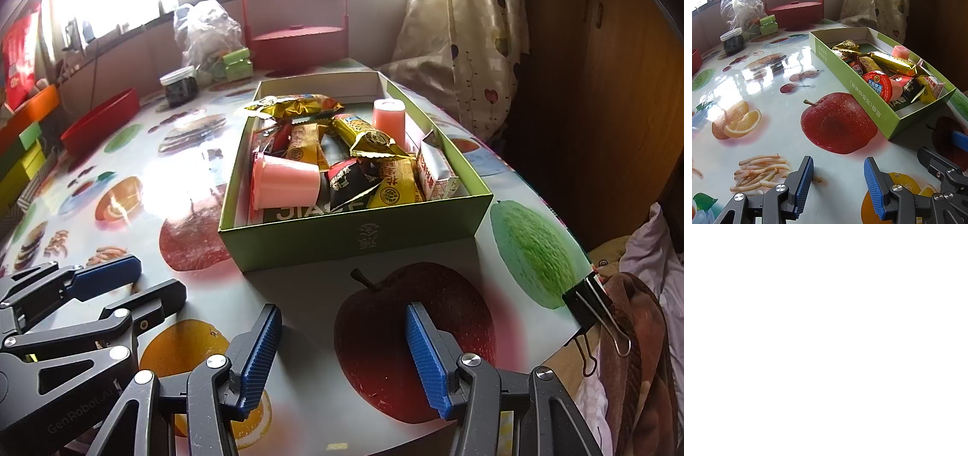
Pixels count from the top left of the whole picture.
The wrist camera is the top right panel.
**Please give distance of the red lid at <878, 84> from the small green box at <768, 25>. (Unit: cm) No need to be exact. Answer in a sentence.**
The 3D distance between the red lid at <878, 84> and the small green box at <768, 25> comes to 39 cm.

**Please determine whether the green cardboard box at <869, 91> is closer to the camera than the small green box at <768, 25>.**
Yes

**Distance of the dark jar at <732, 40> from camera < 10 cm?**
No

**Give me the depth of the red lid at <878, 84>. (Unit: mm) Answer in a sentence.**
The camera is separated from the red lid at <878, 84> by 149 mm.

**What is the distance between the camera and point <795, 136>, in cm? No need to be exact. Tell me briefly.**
The depth of point <795, 136> is 15 cm.

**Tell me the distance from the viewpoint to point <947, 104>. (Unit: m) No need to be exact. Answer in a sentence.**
From the viewpoint of this photo, point <947, 104> is 0.18 m away.

